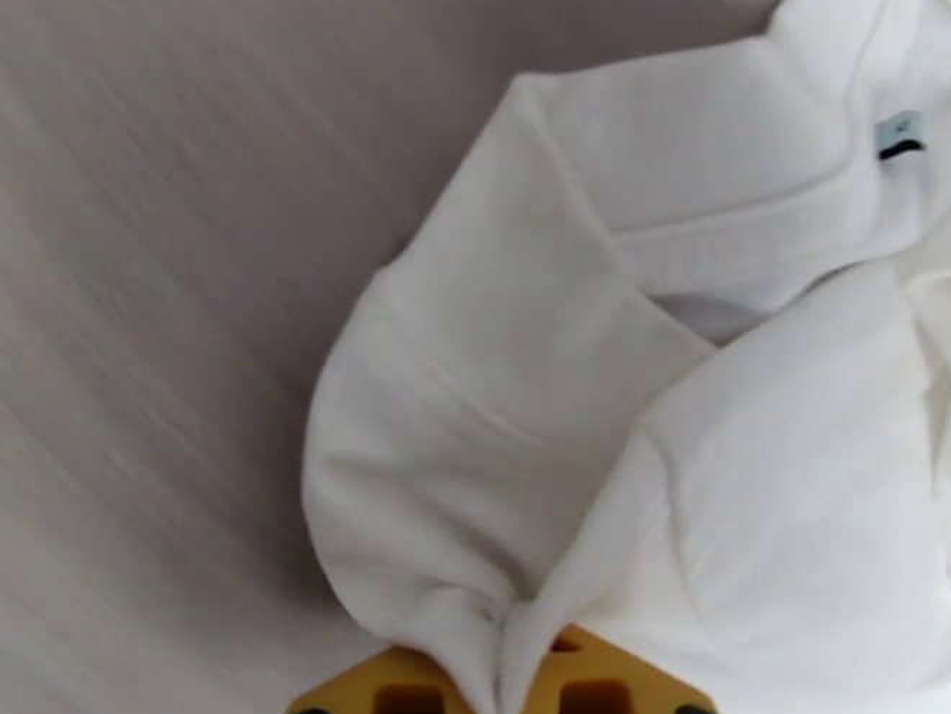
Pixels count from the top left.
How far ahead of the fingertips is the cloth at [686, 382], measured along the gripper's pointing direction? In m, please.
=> ~0.031 m
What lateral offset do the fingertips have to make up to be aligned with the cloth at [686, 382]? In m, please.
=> right: 0.035 m
